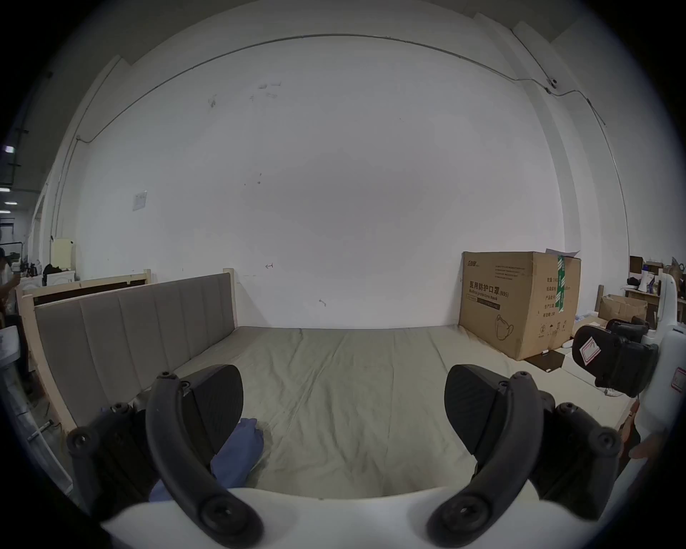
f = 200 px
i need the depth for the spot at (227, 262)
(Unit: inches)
approx. 46.8 inches
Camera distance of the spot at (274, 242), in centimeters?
approx. 118.6 centimeters
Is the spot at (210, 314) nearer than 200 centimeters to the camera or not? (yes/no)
yes
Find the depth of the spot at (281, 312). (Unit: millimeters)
approx. 1224 millimeters
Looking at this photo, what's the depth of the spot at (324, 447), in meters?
approx. 0.361 meters
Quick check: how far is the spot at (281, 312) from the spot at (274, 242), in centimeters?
approx. 43.5 centimeters
